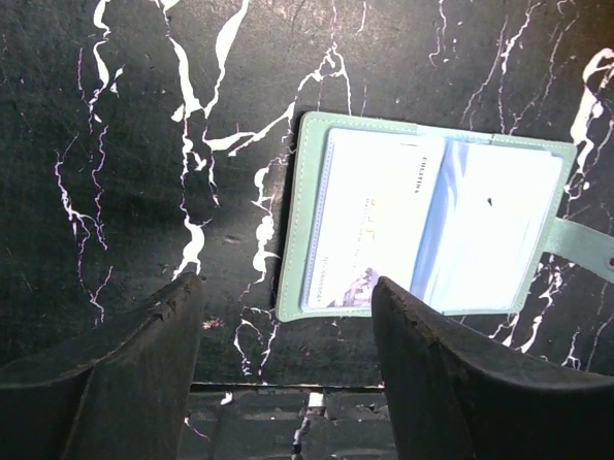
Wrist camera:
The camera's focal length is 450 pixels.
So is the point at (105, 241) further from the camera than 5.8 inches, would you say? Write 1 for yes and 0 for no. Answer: 1
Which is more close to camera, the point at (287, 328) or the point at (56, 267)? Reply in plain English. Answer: It's the point at (56, 267).
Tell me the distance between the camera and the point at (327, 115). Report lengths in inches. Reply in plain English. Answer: That's 7.9 inches.
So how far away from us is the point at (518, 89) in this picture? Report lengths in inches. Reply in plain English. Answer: 8.9 inches from the camera.
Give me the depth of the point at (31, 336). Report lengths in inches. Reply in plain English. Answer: About 7.8 inches from the camera.
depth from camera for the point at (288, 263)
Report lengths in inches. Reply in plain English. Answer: Maybe 8.6 inches.
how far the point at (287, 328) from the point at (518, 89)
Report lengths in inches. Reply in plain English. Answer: Just about 6.7 inches.
